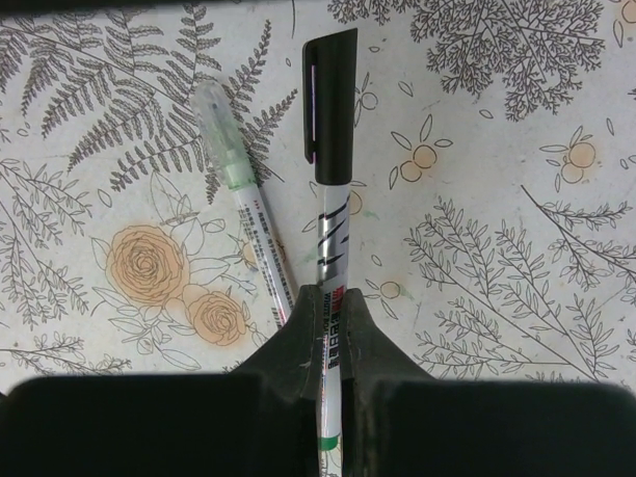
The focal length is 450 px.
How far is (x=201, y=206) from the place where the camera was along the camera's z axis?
20.1 centimetres

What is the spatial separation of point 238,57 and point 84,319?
145 mm

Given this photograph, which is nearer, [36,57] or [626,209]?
[626,209]

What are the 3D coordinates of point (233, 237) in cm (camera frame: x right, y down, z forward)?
(-3.7, 0.0, 20.2)

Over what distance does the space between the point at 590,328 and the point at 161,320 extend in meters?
0.194

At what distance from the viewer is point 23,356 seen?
0.770 feet

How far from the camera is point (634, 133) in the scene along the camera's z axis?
166mm

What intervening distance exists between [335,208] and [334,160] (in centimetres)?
1.4

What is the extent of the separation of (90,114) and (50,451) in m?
0.198

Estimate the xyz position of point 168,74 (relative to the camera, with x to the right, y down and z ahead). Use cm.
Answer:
(-6.2, -6.8, 19.0)

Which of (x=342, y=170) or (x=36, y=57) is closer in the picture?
(x=342, y=170)

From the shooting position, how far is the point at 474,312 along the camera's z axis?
0.631 feet

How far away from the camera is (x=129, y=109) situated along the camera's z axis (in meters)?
0.196

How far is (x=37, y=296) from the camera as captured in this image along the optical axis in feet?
0.738

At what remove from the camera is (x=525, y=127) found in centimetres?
17.2

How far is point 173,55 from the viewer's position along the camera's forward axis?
18.8 cm

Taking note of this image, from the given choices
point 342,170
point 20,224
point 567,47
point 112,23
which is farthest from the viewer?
point 20,224

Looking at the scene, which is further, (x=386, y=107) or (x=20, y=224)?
(x=20, y=224)

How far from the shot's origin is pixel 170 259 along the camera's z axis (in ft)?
0.687

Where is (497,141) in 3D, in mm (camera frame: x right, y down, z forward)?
(71, -38, 175)

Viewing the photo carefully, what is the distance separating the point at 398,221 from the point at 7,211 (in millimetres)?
183

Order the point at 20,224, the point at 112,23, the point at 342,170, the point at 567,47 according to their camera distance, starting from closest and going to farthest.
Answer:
1. the point at 342,170
2. the point at 567,47
3. the point at 112,23
4. the point at 20,224

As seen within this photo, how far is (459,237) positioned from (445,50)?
74 millimetres
